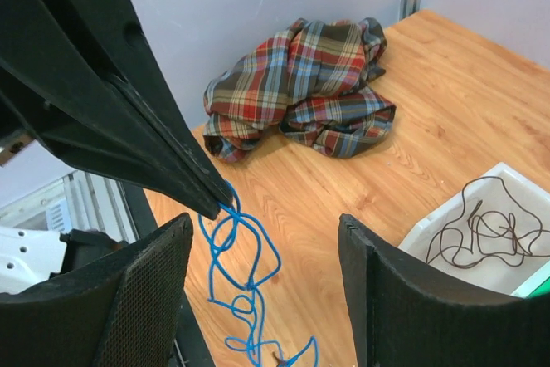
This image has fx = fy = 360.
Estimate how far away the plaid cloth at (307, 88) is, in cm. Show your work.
Real span ≈ 27.2 cm
Edge pixels: (205, 92), (367, 86)
Span in pixels = √((367 − 205)² + (92 − 86)²) = 162 px
Distance = focal length × real span ÷ span in pixels = 360 × 27.2 ÷ 162 = 60.4 cm
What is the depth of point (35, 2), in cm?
9.8
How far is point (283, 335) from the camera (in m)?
0.43
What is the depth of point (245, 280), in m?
0.49
